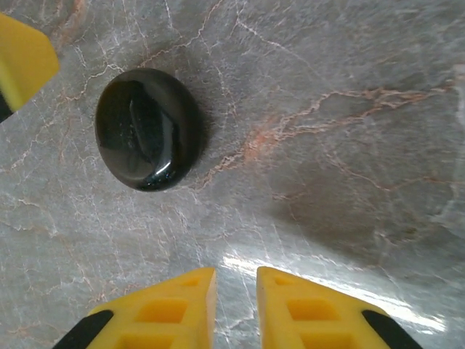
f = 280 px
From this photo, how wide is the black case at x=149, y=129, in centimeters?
4.7 cm
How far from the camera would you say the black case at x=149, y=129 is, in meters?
0.105 m from the camera.
